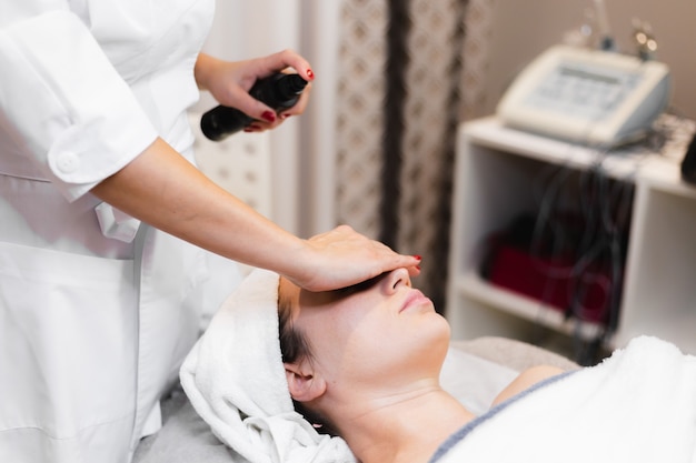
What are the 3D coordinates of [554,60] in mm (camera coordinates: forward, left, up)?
(2227, -553, 459)

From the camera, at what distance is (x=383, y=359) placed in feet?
3.79

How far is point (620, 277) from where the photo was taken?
7.09ft

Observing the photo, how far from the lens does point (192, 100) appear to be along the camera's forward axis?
1.21 metres

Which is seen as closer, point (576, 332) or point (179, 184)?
point (179, 184)

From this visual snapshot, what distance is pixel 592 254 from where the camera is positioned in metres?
2.25

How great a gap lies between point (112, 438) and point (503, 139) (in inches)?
53.2

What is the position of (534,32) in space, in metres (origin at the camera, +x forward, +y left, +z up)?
(2.61, -0.58, 0.62)

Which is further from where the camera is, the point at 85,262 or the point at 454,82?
the point at 454,82

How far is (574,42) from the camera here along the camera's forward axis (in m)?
2.32

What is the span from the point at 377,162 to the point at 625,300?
0.80 meters

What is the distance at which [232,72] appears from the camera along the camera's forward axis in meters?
1.37

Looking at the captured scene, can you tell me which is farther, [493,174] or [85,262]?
[493,174]

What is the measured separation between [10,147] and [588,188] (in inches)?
73.3

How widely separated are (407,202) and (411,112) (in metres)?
0.29

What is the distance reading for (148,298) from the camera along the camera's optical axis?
115cm

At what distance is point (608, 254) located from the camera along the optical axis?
223 cm

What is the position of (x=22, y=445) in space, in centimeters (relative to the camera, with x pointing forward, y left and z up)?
(108, 42, -28)

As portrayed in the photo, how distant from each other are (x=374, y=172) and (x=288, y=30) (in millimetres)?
564

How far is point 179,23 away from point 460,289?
4.84 ft

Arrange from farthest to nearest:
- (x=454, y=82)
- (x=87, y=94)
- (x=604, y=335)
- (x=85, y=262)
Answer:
1. (x=454, y=82)
2. (x=604, y=335)
3. (x=85, y=262)
4. (x=87, y=94)

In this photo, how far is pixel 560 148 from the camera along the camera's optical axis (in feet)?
6.79

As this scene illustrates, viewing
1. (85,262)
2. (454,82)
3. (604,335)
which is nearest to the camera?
(85,262)
